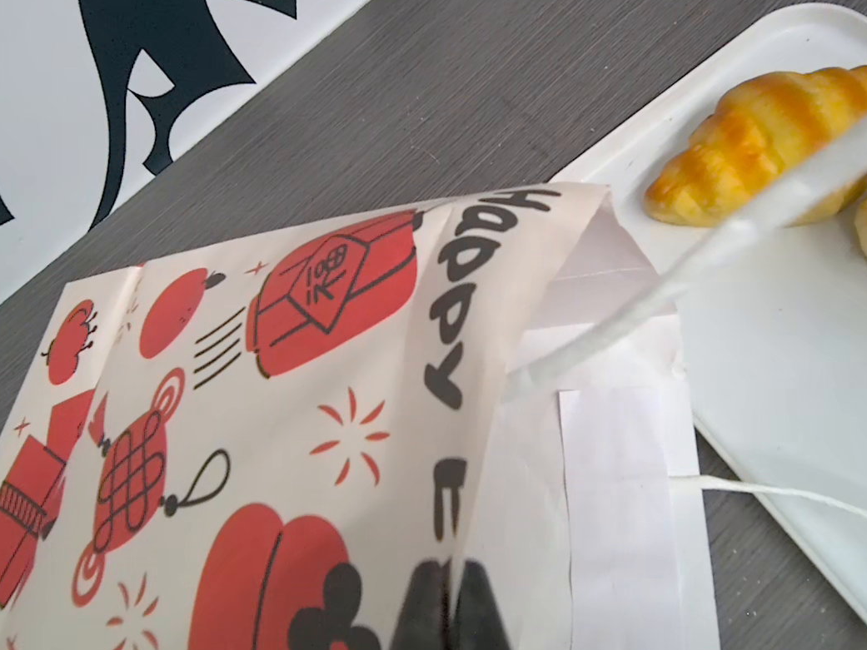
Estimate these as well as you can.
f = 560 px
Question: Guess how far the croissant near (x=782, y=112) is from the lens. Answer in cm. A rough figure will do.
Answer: 26

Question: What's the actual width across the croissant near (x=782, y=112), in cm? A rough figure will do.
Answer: 5

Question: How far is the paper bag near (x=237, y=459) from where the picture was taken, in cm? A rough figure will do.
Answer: 15

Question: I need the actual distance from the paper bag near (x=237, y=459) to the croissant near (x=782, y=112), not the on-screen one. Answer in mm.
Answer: 269

